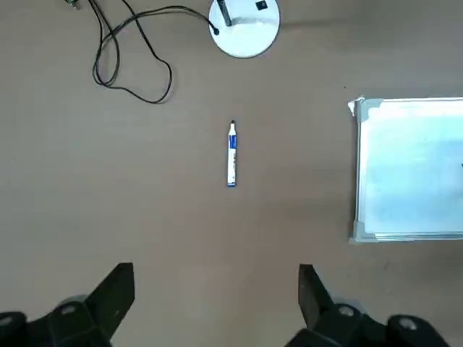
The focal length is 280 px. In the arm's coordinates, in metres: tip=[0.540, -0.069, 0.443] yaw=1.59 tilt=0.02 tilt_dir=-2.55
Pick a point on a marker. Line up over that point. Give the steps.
Marker: at (232, 134)
Spot straight below the gripper: (235, 179)
Offset right in the image: about -0.005 m
Offset up in the image: about 0.094 m
Image right, in the arm's axes = (cos(yaw), sin(yaw)) = (cos(1.59), sin(1.59)) = (-0.019, 1.000)
Image up, in the arm's axes = (-sin(yaw), cos(yaw)) = (-1.000, -0.019)
Move = offset right * image right + offset up * image up = -0.005 * (-0.019, 1.000) + 0.094 * (-1.000, -0.019) = (-0.094, -0.007) m
Target = tip + move = (0.540, -0.069) + (-0.094, -0.007) = (0.446, -0.076) m
Distance to move = sqrt((-0.094)^2 + (-0.007)^2) = 0.094 m
Lined up already (within 0.02 m)? 0.094 >= 0.02, so no
